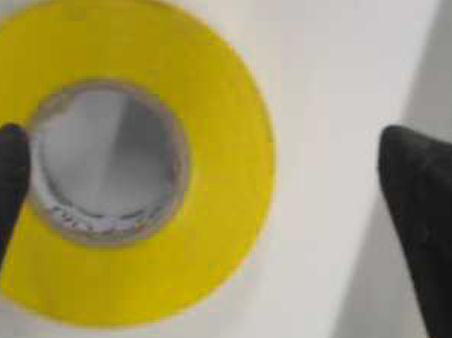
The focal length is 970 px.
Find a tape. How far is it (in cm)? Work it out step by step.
Position in the image: (216, 165)
Opposite edges: (39, 0), (186, 308)
Size in pixels = √((186 - 39)² + (308 - 0)²) = 341 px
Real size ≈ 7.4 cm
Depth = focal length × real size / size in pixels = 970 × 7.4 / 341 = 21.0 cm
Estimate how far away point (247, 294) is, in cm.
23.6
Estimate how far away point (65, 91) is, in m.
0.206
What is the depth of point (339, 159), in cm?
23.1
